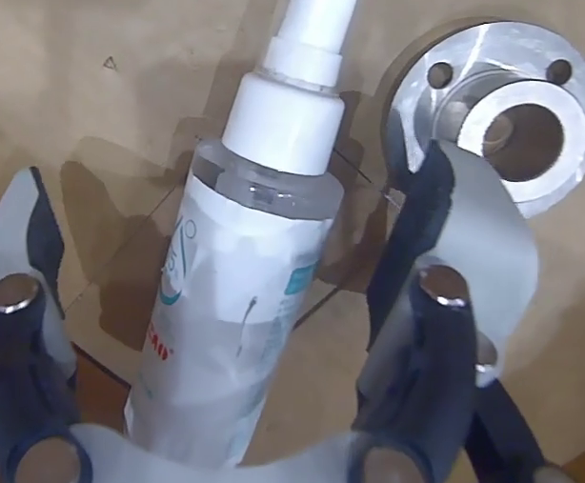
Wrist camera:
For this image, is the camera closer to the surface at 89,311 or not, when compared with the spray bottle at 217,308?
No.
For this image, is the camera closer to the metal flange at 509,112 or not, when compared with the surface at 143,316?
Yes.
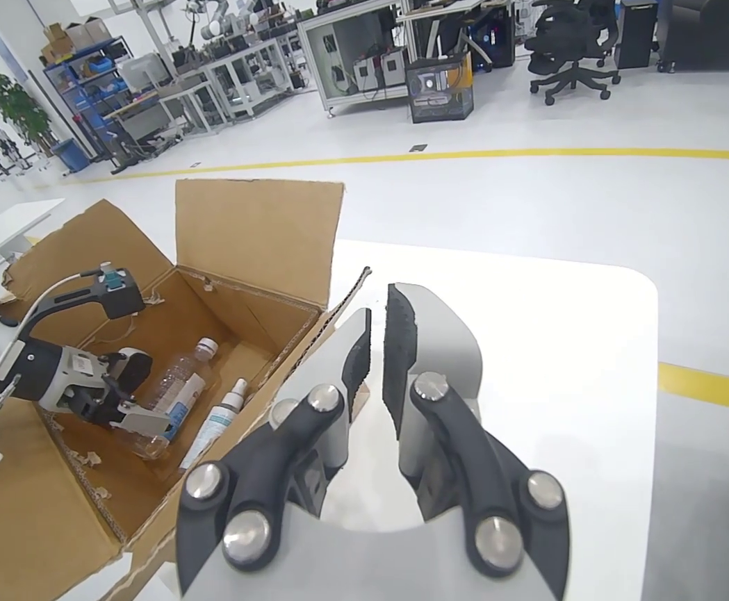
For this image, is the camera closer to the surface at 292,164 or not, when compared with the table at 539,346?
No.
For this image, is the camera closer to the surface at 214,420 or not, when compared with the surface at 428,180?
Yes.
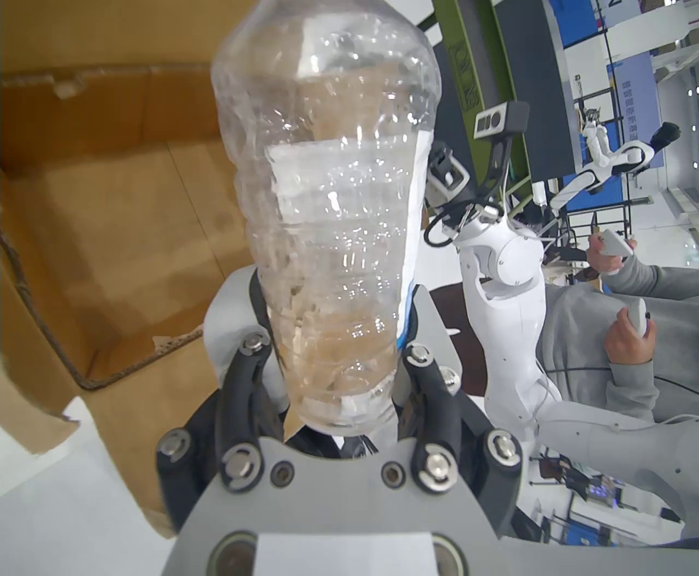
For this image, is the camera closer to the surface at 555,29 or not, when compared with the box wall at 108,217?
No.
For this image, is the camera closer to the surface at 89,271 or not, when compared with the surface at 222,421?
No.
